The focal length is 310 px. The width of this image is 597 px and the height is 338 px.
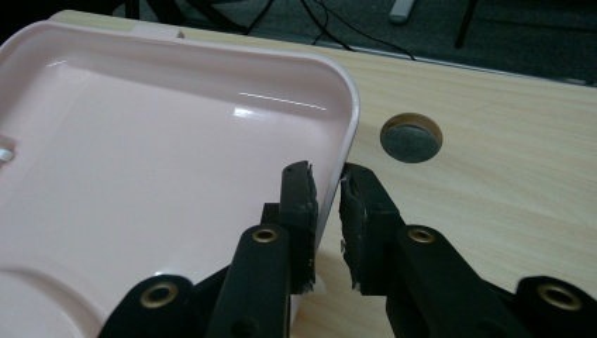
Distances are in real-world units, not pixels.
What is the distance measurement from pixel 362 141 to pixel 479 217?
4.07 inches

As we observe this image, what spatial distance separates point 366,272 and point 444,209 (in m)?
0.170

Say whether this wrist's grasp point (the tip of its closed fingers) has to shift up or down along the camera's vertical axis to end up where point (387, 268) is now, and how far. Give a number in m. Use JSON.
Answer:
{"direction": "down", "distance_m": 0.018}

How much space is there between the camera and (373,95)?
0.919 feet

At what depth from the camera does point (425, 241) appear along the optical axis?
0.068 meters

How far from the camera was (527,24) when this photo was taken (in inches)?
42.00

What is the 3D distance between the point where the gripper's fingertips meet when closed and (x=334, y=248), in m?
0.124

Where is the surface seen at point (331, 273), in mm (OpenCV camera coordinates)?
(24, 74, 215)

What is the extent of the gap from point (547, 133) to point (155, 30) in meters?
0.431

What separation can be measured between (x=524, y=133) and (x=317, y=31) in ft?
3.790

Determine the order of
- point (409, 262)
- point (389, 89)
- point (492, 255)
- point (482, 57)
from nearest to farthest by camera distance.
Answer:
point (409, 262) → point (492, 255) → point (389, 89) → point (482, 57)

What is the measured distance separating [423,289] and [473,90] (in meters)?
0.259

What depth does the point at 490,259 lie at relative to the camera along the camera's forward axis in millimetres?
201

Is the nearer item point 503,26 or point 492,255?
point 492,255

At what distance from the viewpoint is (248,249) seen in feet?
0.213

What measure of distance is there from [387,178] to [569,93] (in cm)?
16.2

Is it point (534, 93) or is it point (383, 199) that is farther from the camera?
point (534, 93)

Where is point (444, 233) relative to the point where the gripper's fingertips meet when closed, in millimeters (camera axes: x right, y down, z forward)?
(94, 39, 101)

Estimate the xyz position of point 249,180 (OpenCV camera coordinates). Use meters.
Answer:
(-0.027, 0.007, 0.171)

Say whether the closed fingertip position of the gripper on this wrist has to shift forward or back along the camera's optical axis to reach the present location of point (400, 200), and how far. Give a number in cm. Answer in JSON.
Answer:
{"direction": "forward", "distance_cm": 11.8}

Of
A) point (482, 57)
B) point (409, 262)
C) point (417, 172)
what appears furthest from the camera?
point (482, 57)

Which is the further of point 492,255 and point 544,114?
point 544,114

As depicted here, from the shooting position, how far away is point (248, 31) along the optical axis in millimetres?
1334

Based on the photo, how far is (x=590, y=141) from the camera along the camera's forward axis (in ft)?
0.734

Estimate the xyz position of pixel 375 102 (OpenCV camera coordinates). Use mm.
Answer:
(70, -60, 276)

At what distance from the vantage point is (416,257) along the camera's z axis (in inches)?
2.46

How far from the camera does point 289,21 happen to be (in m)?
1.318
